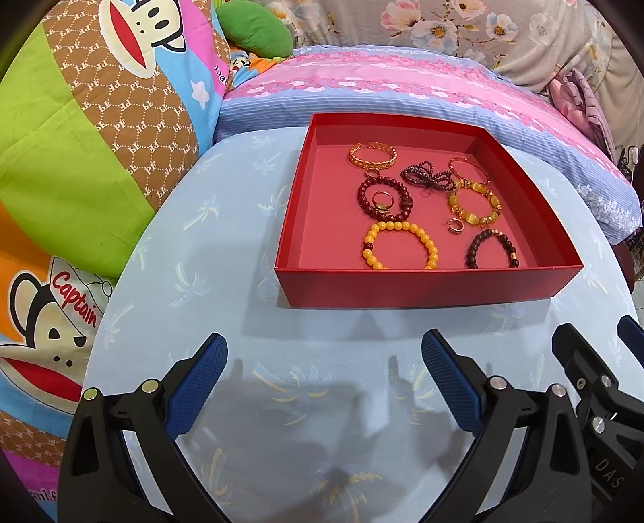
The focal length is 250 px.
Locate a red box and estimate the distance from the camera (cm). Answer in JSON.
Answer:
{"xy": [427, 288], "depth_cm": 14.2}

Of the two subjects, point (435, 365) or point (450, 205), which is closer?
point (435, 365)

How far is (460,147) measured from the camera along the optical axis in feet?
0.944

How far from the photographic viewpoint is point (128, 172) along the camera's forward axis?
0.219 m

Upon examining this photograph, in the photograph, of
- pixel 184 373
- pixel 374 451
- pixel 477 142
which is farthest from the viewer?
pixel 477 142

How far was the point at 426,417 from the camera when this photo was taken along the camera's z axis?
0.124 metres

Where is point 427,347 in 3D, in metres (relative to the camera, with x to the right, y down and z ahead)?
(0.048, 0.039, 0.101)

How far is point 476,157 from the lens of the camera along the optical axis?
0.284 m

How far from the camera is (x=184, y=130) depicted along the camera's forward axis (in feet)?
0.959

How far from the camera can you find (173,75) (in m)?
0.245

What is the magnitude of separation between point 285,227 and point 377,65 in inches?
27.60

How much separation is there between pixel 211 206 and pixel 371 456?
0.277 metres

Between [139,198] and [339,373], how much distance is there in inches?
11.80

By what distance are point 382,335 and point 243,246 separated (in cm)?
14.1

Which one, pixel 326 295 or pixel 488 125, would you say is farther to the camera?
pixel 488 125

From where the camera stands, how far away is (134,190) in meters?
0.233

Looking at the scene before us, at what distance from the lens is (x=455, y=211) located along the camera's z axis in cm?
22.1

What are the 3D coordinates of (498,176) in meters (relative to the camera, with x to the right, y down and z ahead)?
(0.221, -0.106, 0.240)
